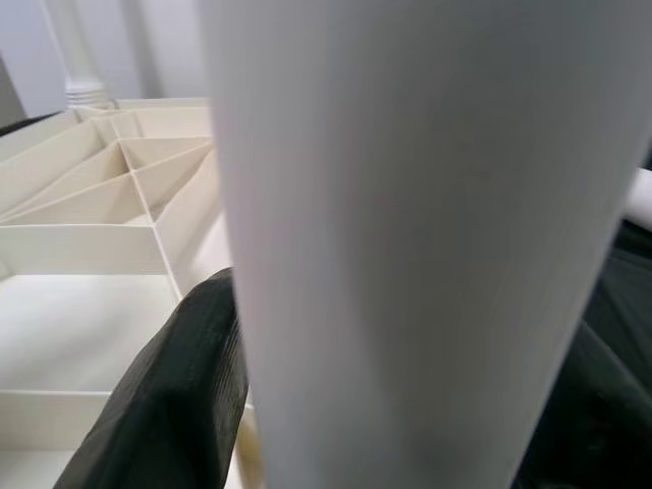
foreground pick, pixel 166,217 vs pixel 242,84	pixel 242,84
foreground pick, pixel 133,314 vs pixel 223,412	pixel 223,412
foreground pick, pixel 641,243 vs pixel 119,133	pixel 641,243
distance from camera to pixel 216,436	6.3 centimetres
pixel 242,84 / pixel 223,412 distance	4.9 centimetres
